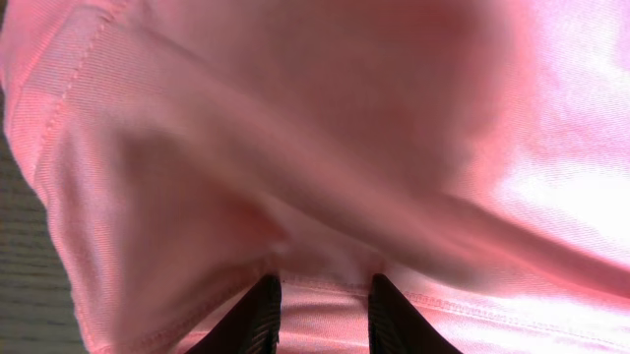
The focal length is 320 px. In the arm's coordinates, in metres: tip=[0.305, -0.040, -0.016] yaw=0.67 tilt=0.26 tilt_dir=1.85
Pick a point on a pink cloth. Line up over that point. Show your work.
Pink cloth: pixel (329, 142)
Where the gripper would land: (314, 288)
Gap right in the image ≈ 0.005 m
Gap up in the image ≈ 0.043 m
Image right, in the arm's axes = (cos(yaw), sin(yaw)) = (cos(0.67), sin(0.67)) = (0.784, 0.621)
Image up, in the arm's axes = (-sin(yaw), cos(yaw)) = (-0.621, 0.784)
Move = gap right * image right + gap up * image up = 0.005 * (0.784, 0.621) + 0.043 * (-0.621, 0.784) = (-0.023, 0.037) m
Goal = tip + move = (0.305, -0.040) + (-0.023, 0.037) = (0.282, -0.003) m
Distance to move = sqrt((-0.023)^2 + 0.037^2) = 0.044 m
Lined up to begin with (within 0.02 m)? 0.044 >= 0.02, so no
